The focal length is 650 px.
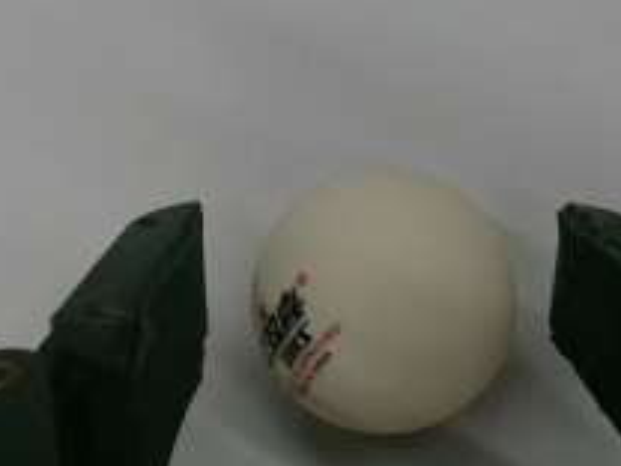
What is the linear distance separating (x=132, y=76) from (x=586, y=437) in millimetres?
112

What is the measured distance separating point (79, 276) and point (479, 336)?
0.246ft

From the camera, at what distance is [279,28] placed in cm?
14.1

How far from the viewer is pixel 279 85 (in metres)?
0.136

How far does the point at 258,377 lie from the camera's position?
114 mm

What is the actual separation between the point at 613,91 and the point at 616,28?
0.016m

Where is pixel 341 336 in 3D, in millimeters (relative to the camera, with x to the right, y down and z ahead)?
(4, 13, 83)

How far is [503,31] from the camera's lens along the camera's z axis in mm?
139

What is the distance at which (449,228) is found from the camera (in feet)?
0.279

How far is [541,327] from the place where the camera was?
115 millimetres

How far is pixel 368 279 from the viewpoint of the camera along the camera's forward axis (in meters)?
0.082

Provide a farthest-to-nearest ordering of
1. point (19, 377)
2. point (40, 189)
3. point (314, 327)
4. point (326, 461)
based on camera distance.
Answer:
point (40, 189) → point (326, 461) → point (314, 327) → point (19, 377)

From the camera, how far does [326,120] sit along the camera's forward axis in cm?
13.2

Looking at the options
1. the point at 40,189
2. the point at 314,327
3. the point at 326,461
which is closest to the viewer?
the point at 314,327

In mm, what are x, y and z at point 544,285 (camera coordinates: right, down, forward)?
(43, 10, 118)

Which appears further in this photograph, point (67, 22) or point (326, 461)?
point (67, 22)

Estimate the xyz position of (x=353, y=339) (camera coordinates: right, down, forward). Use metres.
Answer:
(0.006, 0.013, 0.083)

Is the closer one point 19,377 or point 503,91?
point 19,377

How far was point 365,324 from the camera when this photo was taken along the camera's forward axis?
8.2cm

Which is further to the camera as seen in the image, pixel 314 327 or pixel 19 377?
pixel 314 327

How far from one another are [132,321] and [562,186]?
9.1cm

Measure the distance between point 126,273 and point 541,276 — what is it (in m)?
0.078
